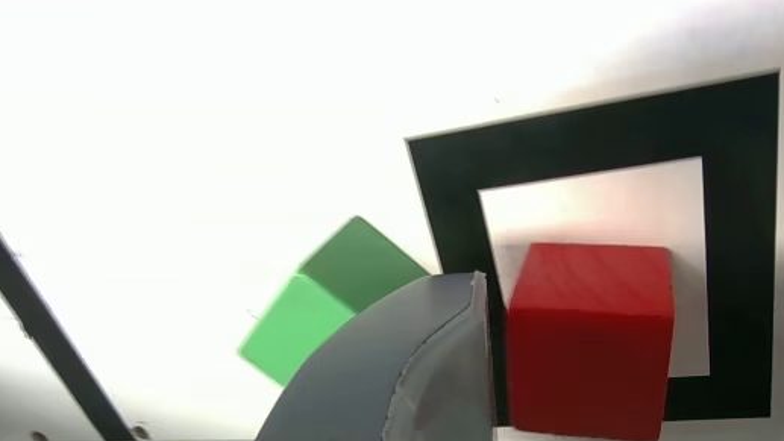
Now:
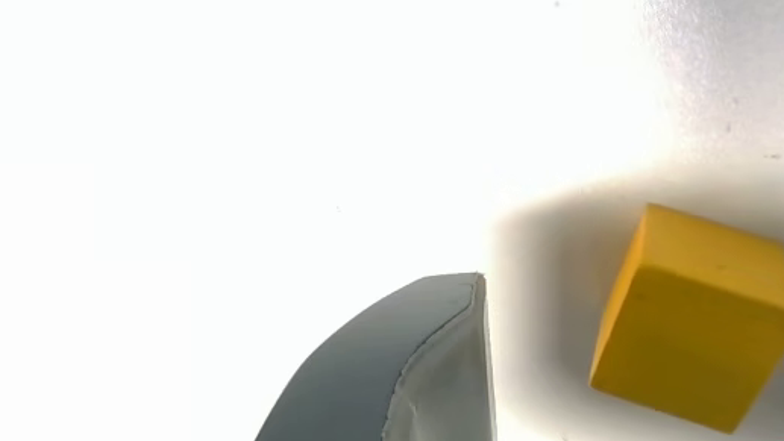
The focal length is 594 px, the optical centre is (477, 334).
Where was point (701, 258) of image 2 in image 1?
out of view
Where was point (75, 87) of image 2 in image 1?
out of view
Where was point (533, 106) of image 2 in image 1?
out of view
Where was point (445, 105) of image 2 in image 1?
out of view
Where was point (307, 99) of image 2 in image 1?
out of view
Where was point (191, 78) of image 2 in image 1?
out of view
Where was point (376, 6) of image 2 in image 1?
out of view
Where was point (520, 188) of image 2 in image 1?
out of view
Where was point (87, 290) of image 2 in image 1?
out of view
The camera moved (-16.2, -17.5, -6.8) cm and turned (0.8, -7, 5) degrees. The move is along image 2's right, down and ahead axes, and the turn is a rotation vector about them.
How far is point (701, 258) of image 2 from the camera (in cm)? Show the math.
In image 1: out of view, so can't triangulate
Depth by eye ≈ 14.5 cm
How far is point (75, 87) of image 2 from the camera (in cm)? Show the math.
In image 1: out of view, so can't triangulate
Depth by eye ≈ 20.1 cm
